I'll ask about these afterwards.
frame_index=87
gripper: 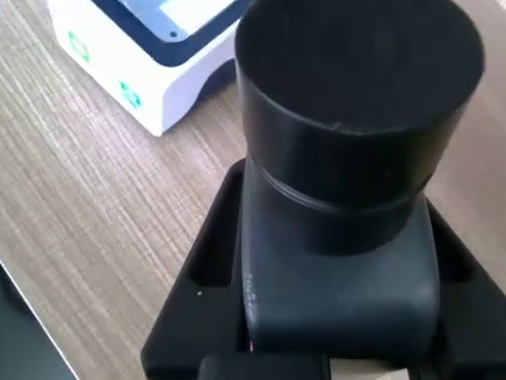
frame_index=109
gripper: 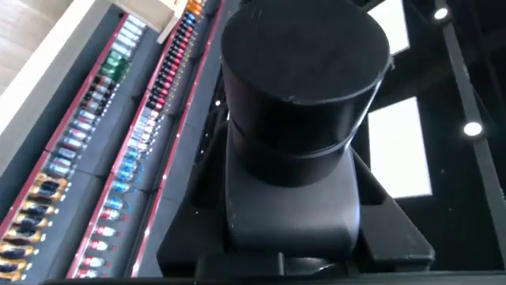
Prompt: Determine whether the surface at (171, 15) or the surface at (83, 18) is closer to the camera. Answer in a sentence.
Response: From the camera's viewpoint, the closer of the surface at (171, 15) and the surface at (83, 18) is the surface at (83, 18).

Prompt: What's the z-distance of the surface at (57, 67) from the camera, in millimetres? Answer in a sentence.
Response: From the viewpoint of this photo, the surface at (57, 67) is 445 mm away.

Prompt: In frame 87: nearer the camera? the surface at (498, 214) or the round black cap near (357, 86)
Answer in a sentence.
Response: Comparing the surface at (498, 214) and the round black cap near (357, 86), the smaller distance from the camera belongs to the round black cap near (357, 86).

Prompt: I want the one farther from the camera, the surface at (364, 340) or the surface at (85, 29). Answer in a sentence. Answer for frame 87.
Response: Of the surface at (364, 340) and the surface at (85, 29), the camera is farther from the surface at (85, 29).

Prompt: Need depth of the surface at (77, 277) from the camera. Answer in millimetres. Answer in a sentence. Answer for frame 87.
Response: The surface at (77, 277) sits 222 mm from the camera.

